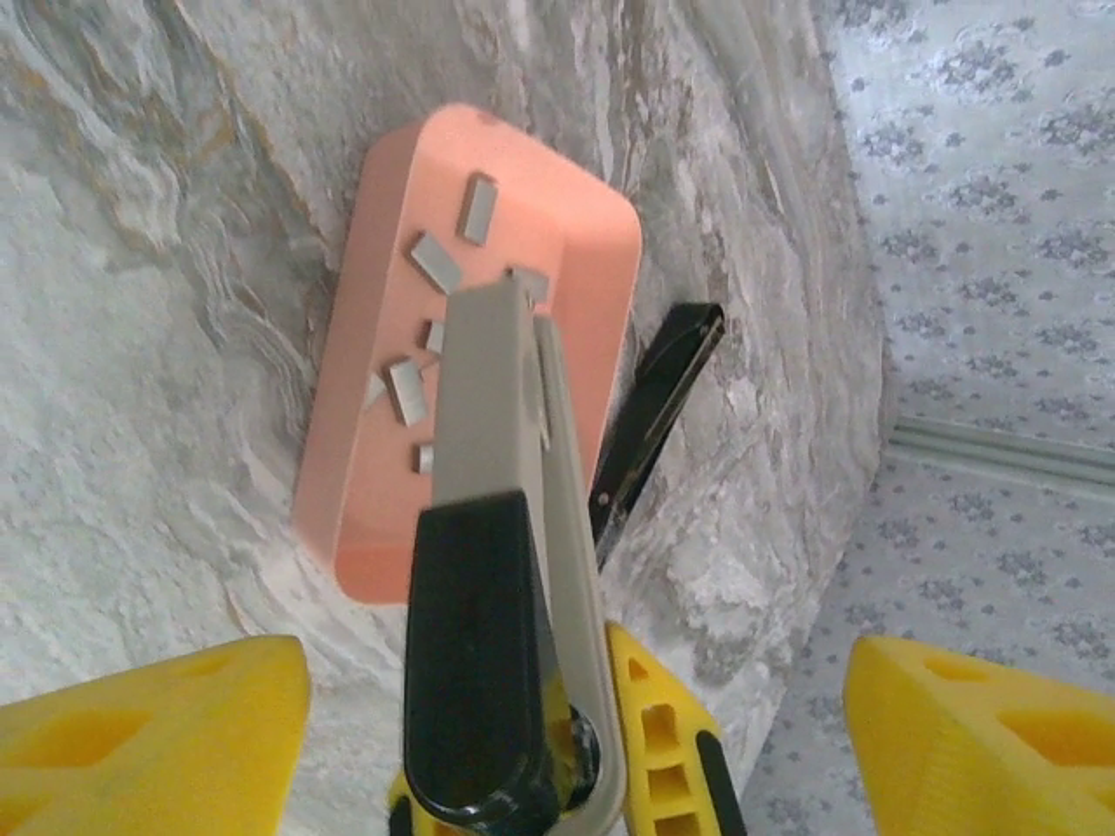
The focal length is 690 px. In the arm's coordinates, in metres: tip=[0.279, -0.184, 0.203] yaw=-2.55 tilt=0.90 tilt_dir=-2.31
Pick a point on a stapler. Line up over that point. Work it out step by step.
Stapler: at (497, 523)
Going straight down, the gripper lands at: (107, 434)
Gap right in the picture ≈ 0.030 m
Gap up in the picture ≈ -0.001 m
Picture right, in the arm's axes = (cos(yaw), sin(yaw)) = (cos(-2.55), sin(-2.55)) = (-0.830, -0.558)
Picture up, in the arm's axes = (-sin(yaw), cos(yaw)) = (0.558, -0.830)
Move = gap right × picture right + gap up × picture up = 0.030 × (-0.830, -0.558) + (-0.001) × (0.558, -0.830) = (-0.025, -0.016) m
New position = tip + move = (0.279, -0.184) + (-0.025, -0.016) = (0.254, -0.200) m
Distance to move = √((-0.025)² + (-0.016)²) = 0.030 m
Already lined up (within 0.02 m)? 0.030 ≥ 0.02, so no
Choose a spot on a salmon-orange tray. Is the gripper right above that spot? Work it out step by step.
Salmon-orange tray: at (358, 523)
Going straight down, the gripper lands at: (107, 434)
Gap right in the picture ≈ 0.082 m
Gap up in the picture ≈ -0.056 m
Picture right, in the arm's axes = (cos(yaw), sin(yaw)) = (cos(-2.55), sin(-2.55)) = (-0.830, -0.558)
Picture up, in the arm's axes = (-sin(yaw), cos(yaw)) = (0.558, -0.830)
Move = gap right × picture right + gap up × picture up = 0.082 × (-0.830, -0.558) + (-0.056) × (0.558, -0.830) = (-0.099, 0.001) m
New position = tip + move = (0.279, -0.184) + (-0.099, 0.001) = (0.180, -0.183) m
Distance to move = √((-0.099)² + 0.001²) = 0.099 m
Lined up (within 0.02 m)? 0.099 ≥ 0.02, so no
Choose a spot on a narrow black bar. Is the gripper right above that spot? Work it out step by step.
Narrow black bar: at (654, 410)
Going straight down, the gripper lands at: (107, 434)
Gap right in the picture ≈ 0.262 m
Gap up in the picture ≈ -0.039 m (measured in the arm's xy plane; from this camera angle, the point appears above the landing spot)
Picture right, in the arm's axes = (cos(yaw), sin(yaw)) = (cos(-2.55), sin(-2.55)) = (-0.830, -0.558)
Picture up, in the arm's axes = (-sin(yaw), cos(yaw)) = (0.558, -0.830)
Move = gap right × picture right + gap up × picture up = 0.262 × (-0.830, -0.558) + (-0.039) × (0.558, -0.830) = (-0.239, -0.114) m
New position = tip + move = (0.279, -0.184) + (-0.239, -0.114) = (0.040, -0.298) m
Distance to move = √((-0.239)² + (-0.114)²) = 0.265 m
Lined up (within 0.02 m)? 0.265 ≥ 0.02, so no
